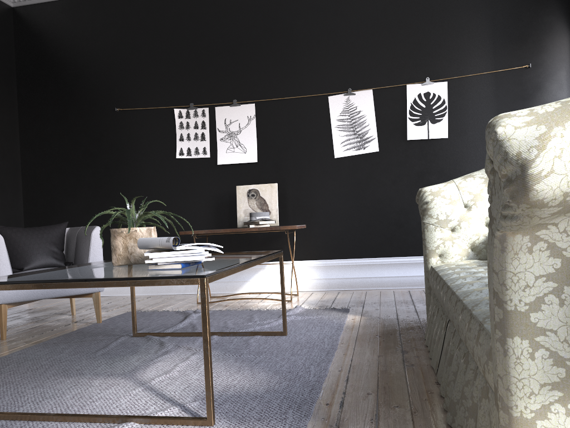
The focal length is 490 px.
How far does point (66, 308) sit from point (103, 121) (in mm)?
2191

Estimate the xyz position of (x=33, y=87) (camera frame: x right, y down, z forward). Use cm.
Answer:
(-303, -164, 594)

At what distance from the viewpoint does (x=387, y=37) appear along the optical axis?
5121 mm

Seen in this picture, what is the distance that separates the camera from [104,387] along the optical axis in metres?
2.35

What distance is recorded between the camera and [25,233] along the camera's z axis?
4.03m

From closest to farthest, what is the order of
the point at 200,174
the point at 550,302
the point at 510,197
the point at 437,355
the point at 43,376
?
the point at 510,197 < the point at 550,302 < the point at 437,355 < the point at 43,376 < the point at 200,174

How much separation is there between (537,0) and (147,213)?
177 inches

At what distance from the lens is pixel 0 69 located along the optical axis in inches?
226

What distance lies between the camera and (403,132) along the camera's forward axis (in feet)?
16.7

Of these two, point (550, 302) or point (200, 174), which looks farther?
point (200, 174)

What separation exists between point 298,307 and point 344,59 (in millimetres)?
2717

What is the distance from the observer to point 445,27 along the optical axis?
5011 mm

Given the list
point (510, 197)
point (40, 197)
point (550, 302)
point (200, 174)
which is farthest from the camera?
point (40, 197)

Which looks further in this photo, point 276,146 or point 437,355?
point 276,146

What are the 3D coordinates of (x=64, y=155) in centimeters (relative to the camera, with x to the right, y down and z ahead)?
(-262, -81, 587)

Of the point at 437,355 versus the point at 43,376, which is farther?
the point at 43,376

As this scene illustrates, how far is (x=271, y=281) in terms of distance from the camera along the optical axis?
211 inches

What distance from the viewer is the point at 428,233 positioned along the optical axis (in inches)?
128

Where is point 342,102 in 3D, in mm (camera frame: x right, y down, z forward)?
(609, -1279, 5221)

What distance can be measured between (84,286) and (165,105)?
4.06m

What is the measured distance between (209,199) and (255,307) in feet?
5.32

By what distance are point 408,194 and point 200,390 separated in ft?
11.4

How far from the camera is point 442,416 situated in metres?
1.82
